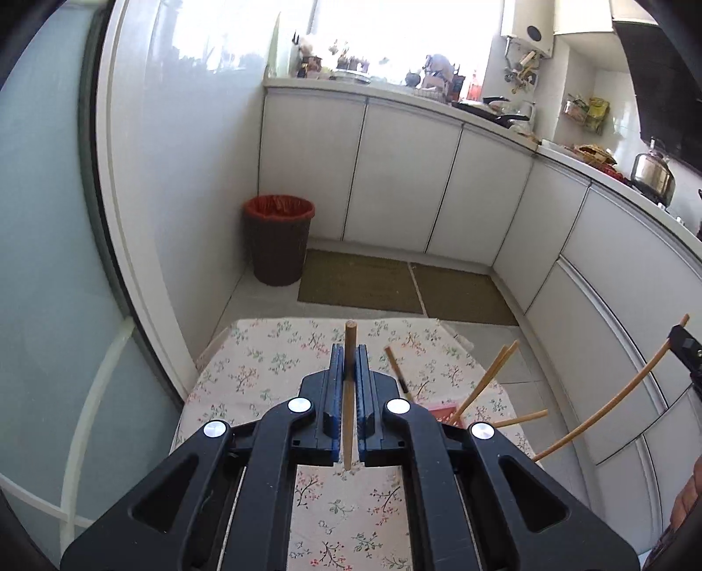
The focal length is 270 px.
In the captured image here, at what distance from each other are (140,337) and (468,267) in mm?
1409

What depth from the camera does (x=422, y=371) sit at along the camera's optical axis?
0.50 metres

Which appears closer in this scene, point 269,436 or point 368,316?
point 269,436

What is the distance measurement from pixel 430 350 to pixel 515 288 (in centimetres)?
82.8

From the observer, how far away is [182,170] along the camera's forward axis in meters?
0.47

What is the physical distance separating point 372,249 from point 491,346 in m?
0.70

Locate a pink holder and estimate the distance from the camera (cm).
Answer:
[444, 412], 33.9 cm

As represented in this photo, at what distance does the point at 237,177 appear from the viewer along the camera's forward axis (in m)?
0.81

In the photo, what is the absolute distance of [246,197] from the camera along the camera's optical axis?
0.95m

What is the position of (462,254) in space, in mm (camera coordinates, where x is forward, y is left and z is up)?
(1285, -564, 163)

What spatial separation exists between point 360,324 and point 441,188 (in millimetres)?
803

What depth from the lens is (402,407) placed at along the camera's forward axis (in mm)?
79

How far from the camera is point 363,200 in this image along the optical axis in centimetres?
111.1

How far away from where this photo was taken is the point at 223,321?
0.86 metres

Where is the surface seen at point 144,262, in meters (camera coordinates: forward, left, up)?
(0.258, 0.252, 0.030)

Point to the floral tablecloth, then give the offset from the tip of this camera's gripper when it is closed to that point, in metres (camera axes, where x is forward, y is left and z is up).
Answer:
(263, 373), offset (0.315, 0.156, -0.118)

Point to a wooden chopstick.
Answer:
[349,395]

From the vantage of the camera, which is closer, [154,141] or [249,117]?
[154,141]

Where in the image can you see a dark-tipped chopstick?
(396, 368)

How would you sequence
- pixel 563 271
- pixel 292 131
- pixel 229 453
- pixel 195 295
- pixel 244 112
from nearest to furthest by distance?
pixel 229 453
pixel 195 295
pixel 244 112
pixel 563 271
pixel 292 131

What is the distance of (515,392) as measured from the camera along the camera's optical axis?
0.78 meters
